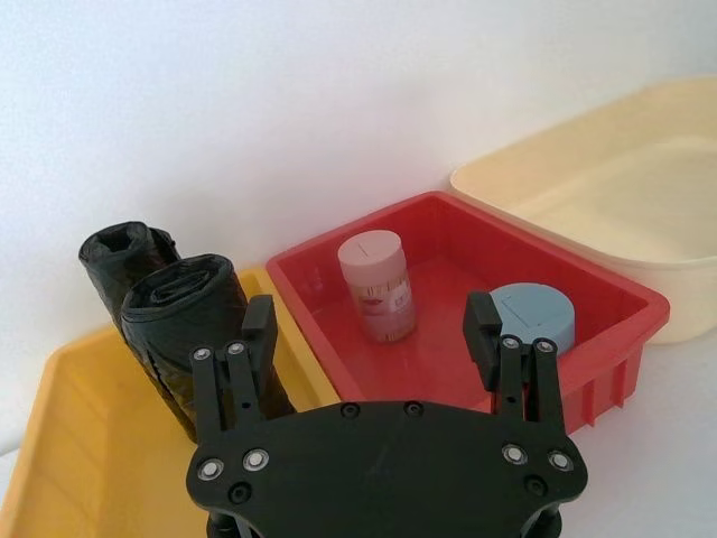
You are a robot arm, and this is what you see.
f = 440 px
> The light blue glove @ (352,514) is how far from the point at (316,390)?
I can't answer that: there isn't a light blue glove in the photo.
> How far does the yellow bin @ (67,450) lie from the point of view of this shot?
about 303 millimetres
